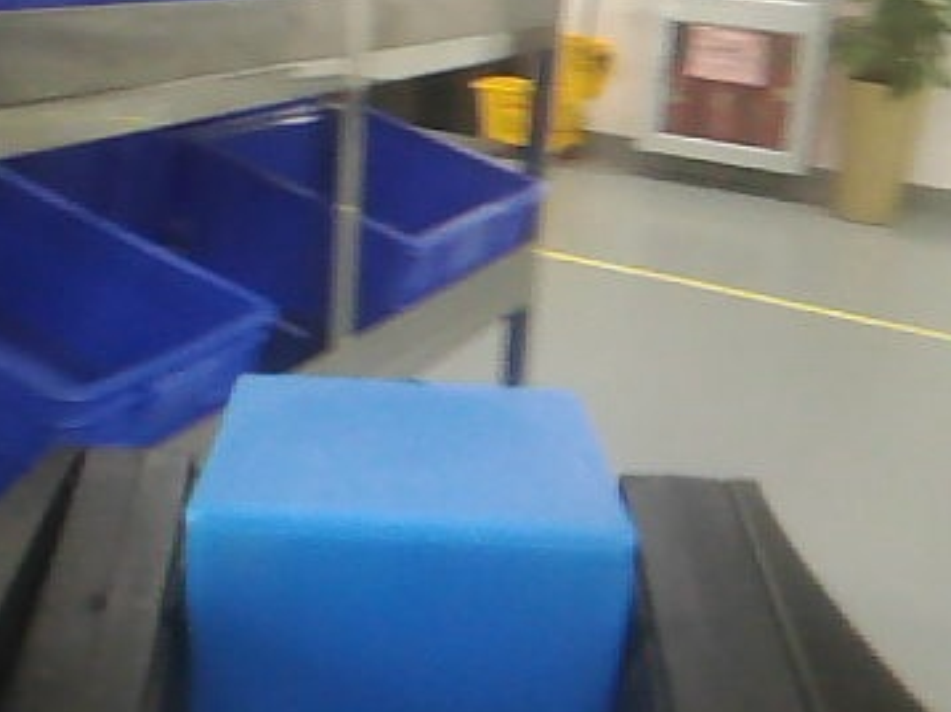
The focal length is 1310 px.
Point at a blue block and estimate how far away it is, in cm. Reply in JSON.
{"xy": [413, 548], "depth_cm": 9.7}
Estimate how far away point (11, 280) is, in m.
1.46
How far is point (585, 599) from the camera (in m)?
0.10
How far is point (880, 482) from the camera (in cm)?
303.2
